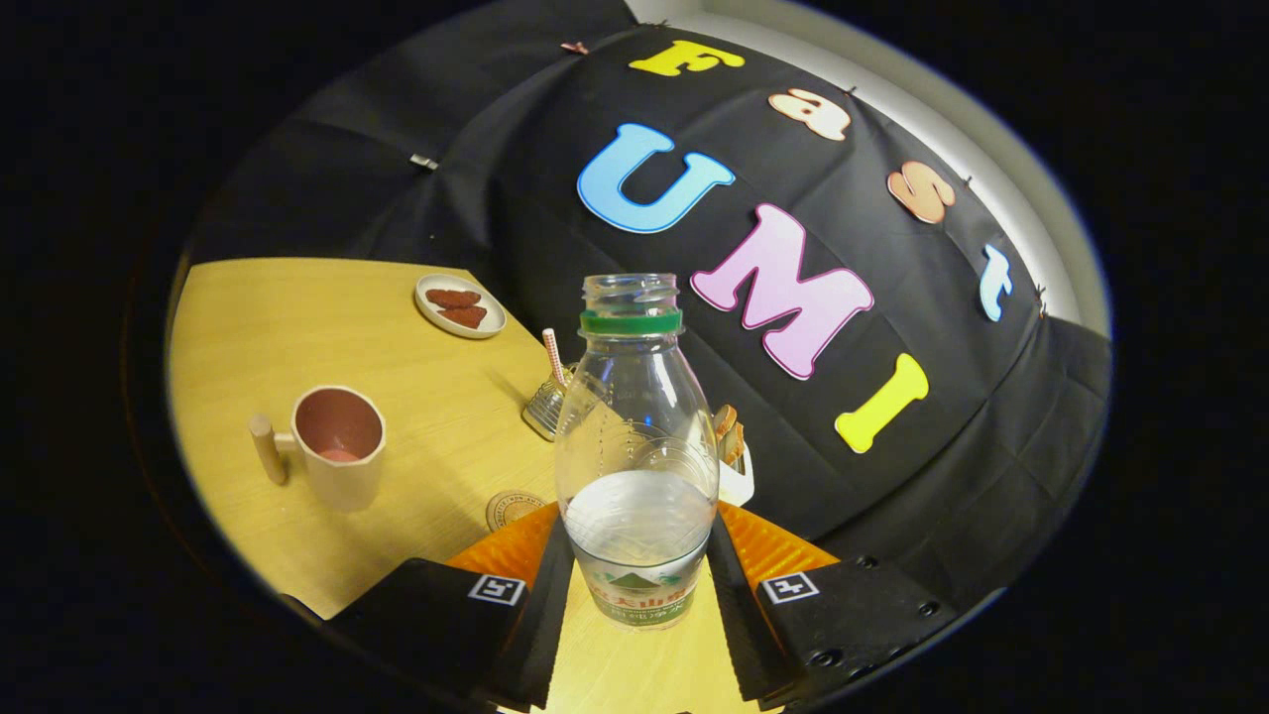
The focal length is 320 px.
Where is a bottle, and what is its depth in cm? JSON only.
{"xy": [636, 449], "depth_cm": 9.0}
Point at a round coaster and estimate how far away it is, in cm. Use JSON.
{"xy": [513, 504], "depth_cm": 31.1}
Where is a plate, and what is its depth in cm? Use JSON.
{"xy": [433, 281], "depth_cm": 59.3}
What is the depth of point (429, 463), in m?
0.291
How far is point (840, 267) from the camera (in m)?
0.594
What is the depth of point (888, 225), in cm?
54.4
